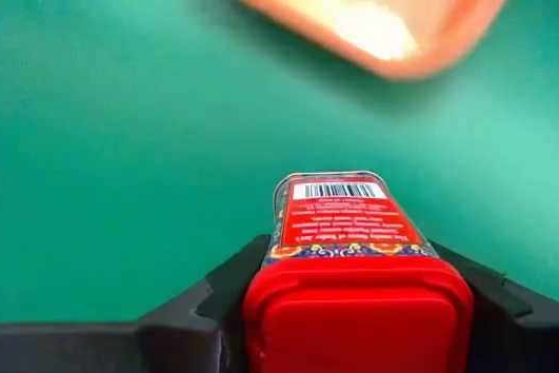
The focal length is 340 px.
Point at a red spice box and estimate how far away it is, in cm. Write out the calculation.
Location: (359, 305)
Endpoints: (257, 275), (459, 275)
Span in pixels = 459 - 257 = 202 px
True span ≈ 4.0 cm
Distance from the camera = focal length × true span / span in pixels = 340 × 4.0 / 202 = 6.7 cm
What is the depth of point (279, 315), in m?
0.064
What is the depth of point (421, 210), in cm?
23.2
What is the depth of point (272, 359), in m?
0.065
